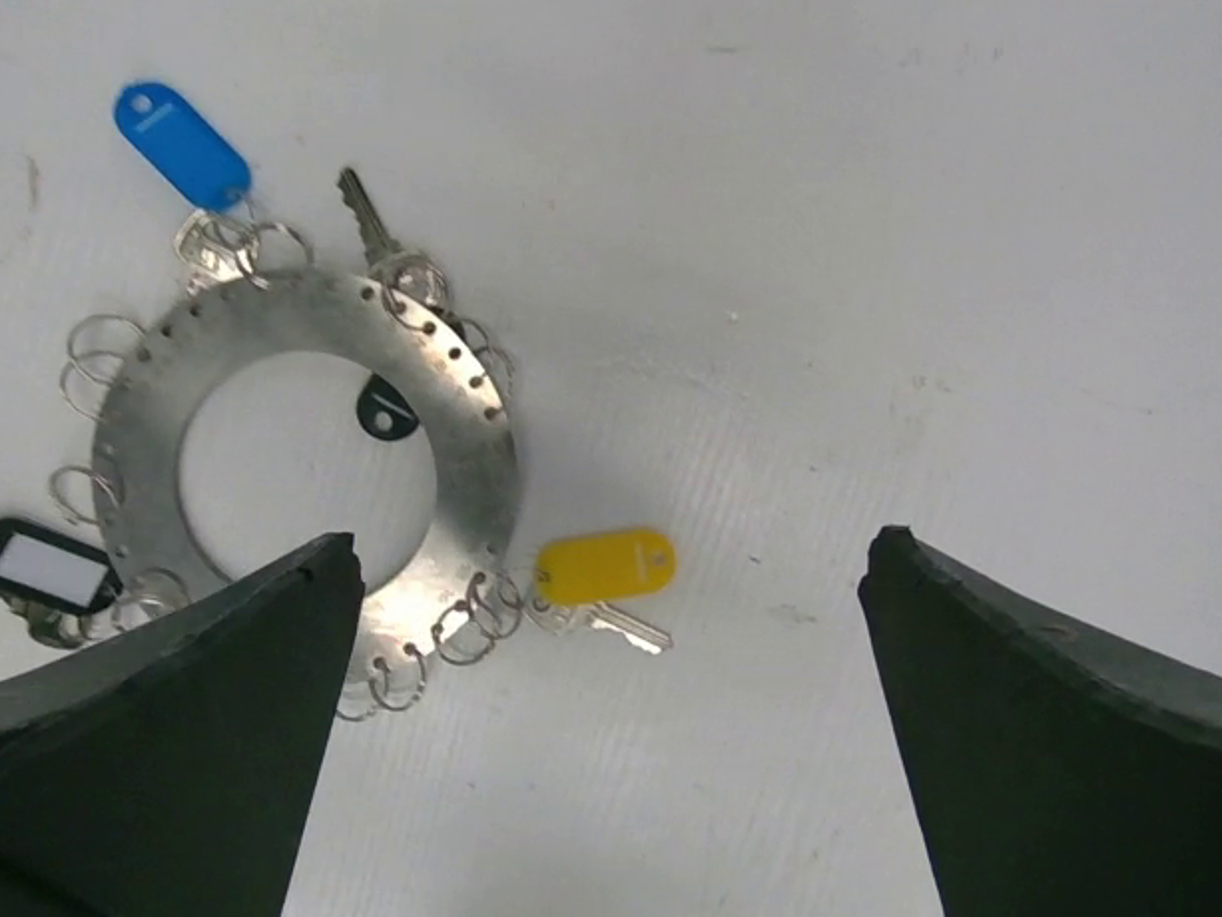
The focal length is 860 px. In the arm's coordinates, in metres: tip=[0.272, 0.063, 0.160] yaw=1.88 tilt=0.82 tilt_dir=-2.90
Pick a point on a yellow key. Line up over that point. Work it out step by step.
Yellow key: pixel (609, 567)
Where the gripper would land: (583, 472)
Error right in the image ~ 0.008 m
Error up in the image ~ -0.032 m
Image right, in the arm's axes = (cos(yaw), sin(yaw)) = (cos(1.88), sin(1.88)) = (-0.304, 0.953)
Image up, in the arm's axes = (-sin(yaw), cos(yaw)) = (-0.953, -0.304)
Move = error right * image right + error up * image up = 0.008 * (-0.304, 0.953) + (-0.032) * (-0.953, -0.304) = (0.028, 0.017) m
Goal = tip + move = (0.272, 0.063) + (0.028, 0.017) = (0.300, 0.080) m
Length of the move = sqrt(0.028**2 + 0.017**2) = 0.033 m
Already lined up (within 0.02 m)? 0.033 >= 0.02, so no
